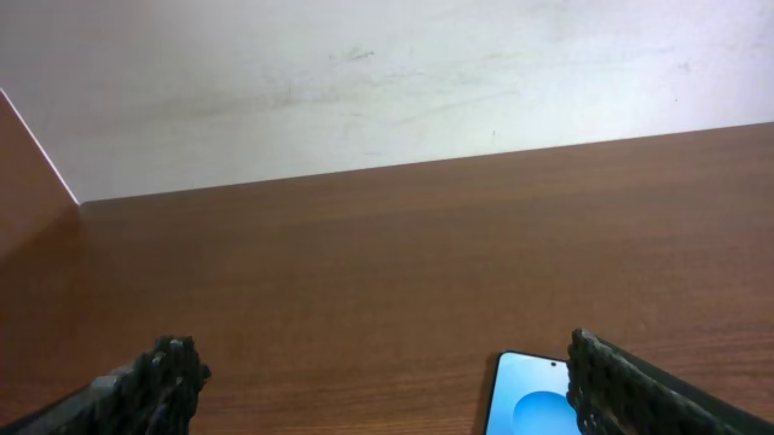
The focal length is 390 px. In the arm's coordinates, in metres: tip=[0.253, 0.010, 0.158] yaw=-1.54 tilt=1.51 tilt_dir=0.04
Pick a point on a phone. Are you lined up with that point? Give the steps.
Phone: pixel (530, 410)
Spot straight below the gripper: below the picture
Gap right in the picture ≈ 0.072 m
Gap up in the picture ≈ 0.092 m
Picture right, in the arm's axes = (cos(yaw), sin(yaw)) = (cos(-1.54), sin(-1.54)) = (0.031, -1.000)
Picture up, in the arm's axes = (-sin(yaw), cos(yaw)) = (1.000, 0.031)
Move = gap right × picture right + gap up × picture up = 0.072 × (0.031, -1.000) + 0.092 × (1.000, 0.031) = (0.094, -0.069) m
New position = tip + move = (0.253, 0.010) + (0.094, -0.069) = (0.347, -0.059) m
Length of the move = √(0.094² + (-0.069)²) = 0.117 m
Lined up (within 0.02 m)? 0.117 ≥ 0.02, so no
